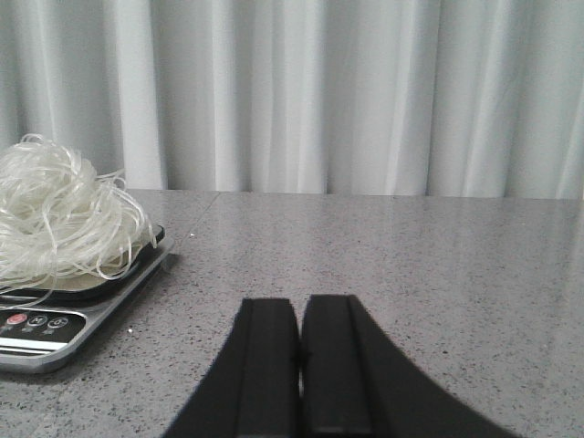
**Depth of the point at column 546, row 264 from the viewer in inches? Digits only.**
18.8

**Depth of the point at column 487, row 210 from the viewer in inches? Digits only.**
25.9

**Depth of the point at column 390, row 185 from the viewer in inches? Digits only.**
28.5

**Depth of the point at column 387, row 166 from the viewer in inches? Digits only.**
28.4

